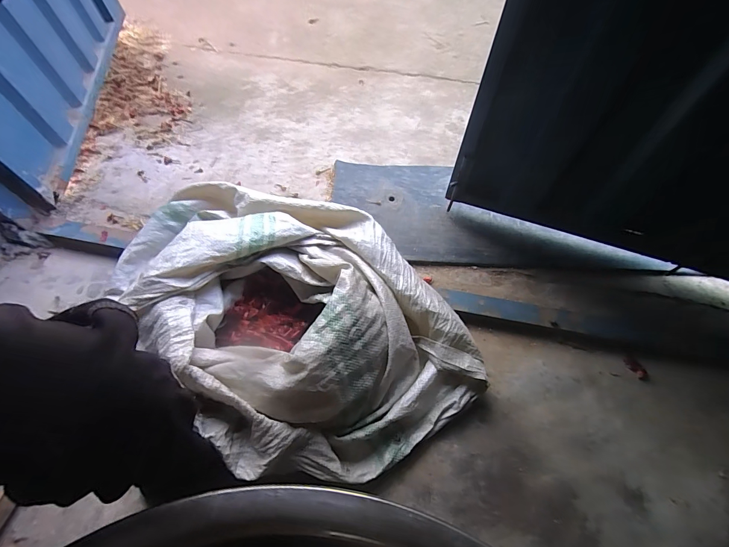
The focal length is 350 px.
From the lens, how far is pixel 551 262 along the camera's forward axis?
80.6 cm

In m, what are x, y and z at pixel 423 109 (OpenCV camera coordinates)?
(0.191, -0.535, 1.126)

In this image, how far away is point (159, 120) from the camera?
3.477ft

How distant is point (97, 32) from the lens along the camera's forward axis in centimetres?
106.5

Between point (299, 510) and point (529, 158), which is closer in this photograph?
point (299, 510)

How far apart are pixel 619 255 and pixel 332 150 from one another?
2.525 feet

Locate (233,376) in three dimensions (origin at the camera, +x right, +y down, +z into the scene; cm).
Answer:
(-20.2, 16.0, 53.4)

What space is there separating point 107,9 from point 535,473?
1.699 m

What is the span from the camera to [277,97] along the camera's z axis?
111.7 centimetres

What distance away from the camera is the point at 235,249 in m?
0.609

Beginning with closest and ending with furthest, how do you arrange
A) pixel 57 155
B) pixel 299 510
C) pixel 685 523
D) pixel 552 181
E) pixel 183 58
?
1. pixel 299 510
2. pixel 685 523
3. pixel 552 181
4. pixel 57 155
5. pixel 183 58

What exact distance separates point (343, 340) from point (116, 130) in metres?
1.021

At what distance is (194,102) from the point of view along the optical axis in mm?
1095

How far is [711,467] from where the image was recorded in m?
0.596

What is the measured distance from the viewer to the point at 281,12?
133.4 cm

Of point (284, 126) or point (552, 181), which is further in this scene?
point (284, 126)

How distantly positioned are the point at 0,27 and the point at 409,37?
1183mm

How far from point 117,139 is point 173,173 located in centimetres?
24.8

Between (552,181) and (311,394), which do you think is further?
(552,181)

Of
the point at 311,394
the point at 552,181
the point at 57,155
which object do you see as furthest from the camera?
the point at 57,155

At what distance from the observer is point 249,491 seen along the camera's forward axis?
0.269 meters

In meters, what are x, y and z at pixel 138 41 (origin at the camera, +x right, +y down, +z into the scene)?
(-0.831, -0.853, 1.273)

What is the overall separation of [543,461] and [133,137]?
1.292 meters
